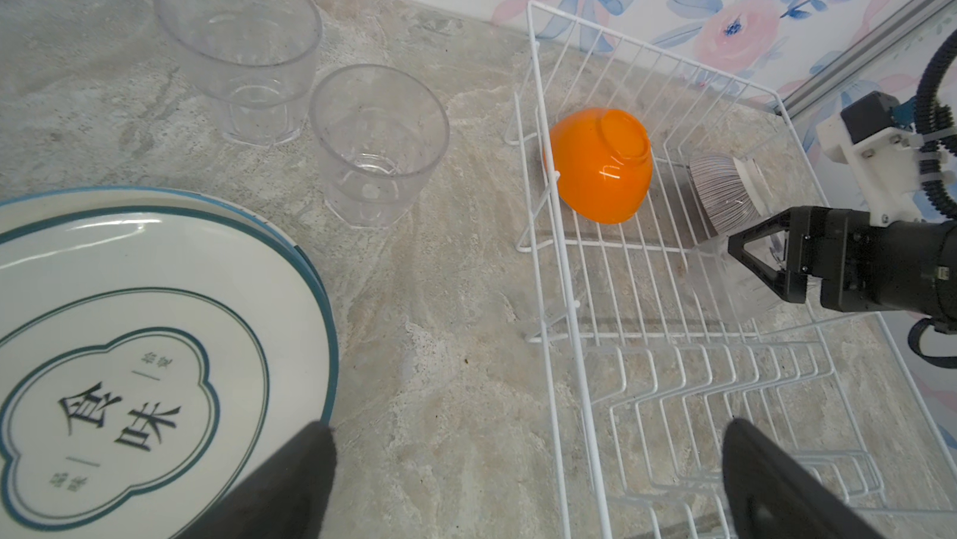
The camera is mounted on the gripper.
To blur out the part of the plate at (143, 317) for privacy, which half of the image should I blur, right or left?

left

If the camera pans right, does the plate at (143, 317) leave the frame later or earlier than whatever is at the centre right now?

earlier

